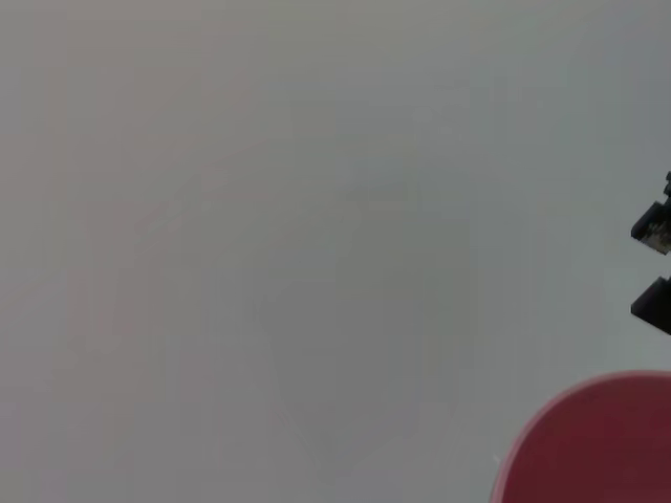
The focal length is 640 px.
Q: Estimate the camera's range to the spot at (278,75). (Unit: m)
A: 0.493 m
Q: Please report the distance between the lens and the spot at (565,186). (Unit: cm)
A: 56.1 cm
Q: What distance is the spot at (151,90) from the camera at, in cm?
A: 44.4 cm
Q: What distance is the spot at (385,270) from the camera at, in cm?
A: 47.1 cm
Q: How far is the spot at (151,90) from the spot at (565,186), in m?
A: 0.353 m
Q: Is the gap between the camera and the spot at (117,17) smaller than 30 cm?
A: No
